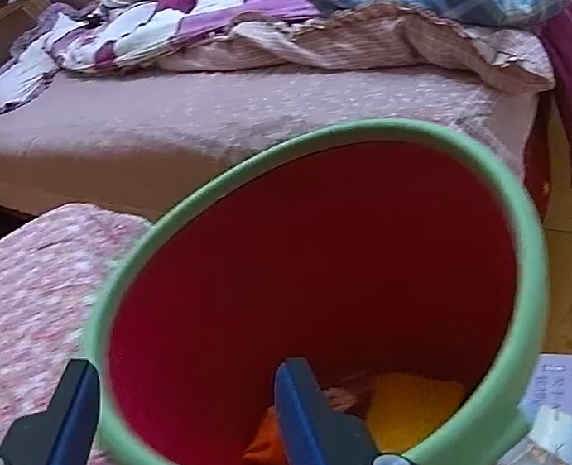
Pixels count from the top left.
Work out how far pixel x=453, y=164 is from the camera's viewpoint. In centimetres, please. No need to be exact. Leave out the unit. 28
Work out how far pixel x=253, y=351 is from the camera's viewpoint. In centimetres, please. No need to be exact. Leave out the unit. 39
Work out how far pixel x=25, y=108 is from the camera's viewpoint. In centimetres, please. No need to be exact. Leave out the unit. 148
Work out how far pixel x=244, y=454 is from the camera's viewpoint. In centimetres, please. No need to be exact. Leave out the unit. 38
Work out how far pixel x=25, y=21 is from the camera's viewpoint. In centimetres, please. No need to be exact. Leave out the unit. 198
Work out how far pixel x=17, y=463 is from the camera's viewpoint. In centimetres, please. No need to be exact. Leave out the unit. 7
